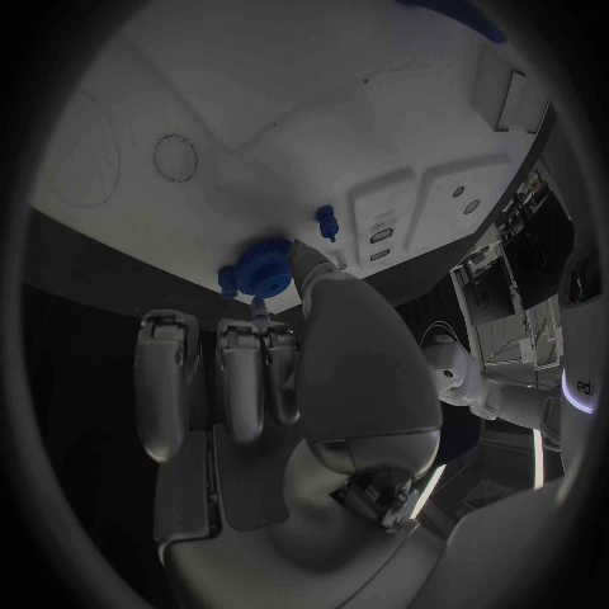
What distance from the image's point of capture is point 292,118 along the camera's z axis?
0.061 m

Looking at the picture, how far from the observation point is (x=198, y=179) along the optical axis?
0.073 meters

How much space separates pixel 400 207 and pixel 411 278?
27.3cm

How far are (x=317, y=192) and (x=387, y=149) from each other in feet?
0.168

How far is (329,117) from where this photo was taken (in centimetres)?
6.2

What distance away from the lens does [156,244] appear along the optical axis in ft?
0.321

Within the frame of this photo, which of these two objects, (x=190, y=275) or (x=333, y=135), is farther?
(x=190, y=275)

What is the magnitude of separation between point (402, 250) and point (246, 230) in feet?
0.639

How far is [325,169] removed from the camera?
90mm

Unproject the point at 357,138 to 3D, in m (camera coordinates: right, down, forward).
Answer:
(0.031, -0.073, 0.074)

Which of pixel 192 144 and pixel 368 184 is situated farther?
pixel 368 184

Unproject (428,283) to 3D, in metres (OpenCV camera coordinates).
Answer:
(0.384, -0.050, 0.427)

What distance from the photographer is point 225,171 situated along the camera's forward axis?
76 mm

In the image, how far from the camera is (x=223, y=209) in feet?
0.318

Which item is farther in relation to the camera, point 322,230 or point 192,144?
point 322,230

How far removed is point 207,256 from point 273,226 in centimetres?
6.1

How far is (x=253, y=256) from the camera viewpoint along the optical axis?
127 mm
